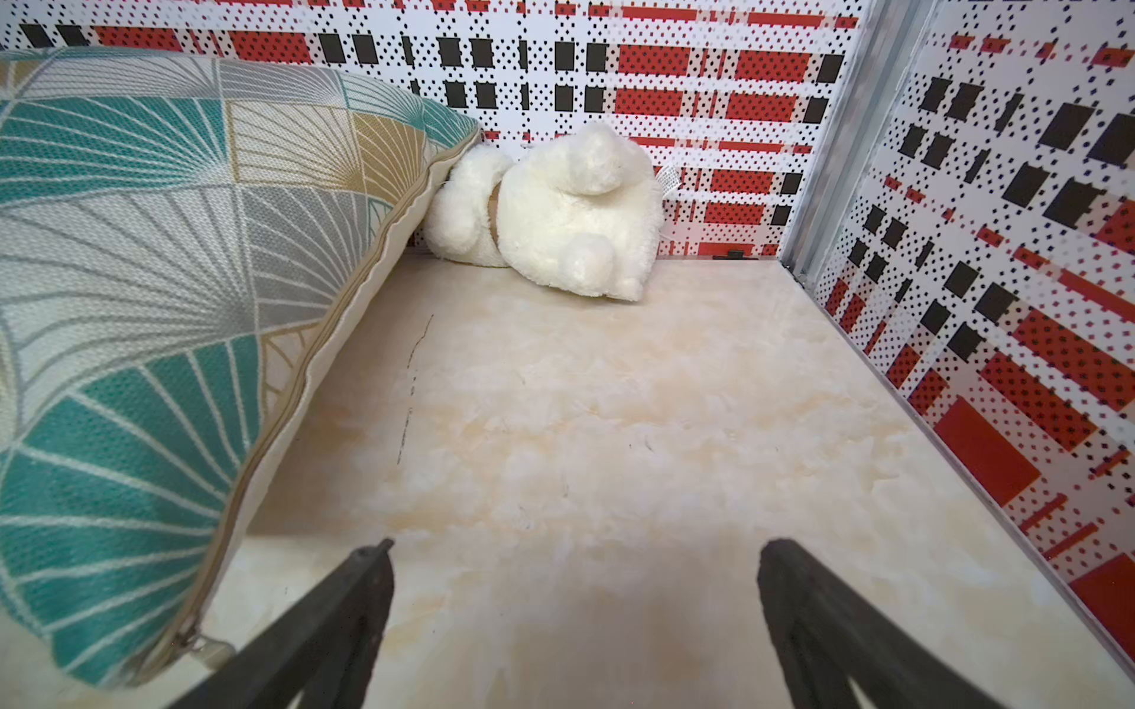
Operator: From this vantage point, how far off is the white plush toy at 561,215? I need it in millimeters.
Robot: around 334 mm
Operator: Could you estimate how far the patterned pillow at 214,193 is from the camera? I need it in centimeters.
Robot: around 17.2 cm
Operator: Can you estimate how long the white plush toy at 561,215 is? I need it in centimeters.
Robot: around 20.0 cm
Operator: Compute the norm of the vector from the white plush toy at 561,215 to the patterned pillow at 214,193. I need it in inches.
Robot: around 8.8 in
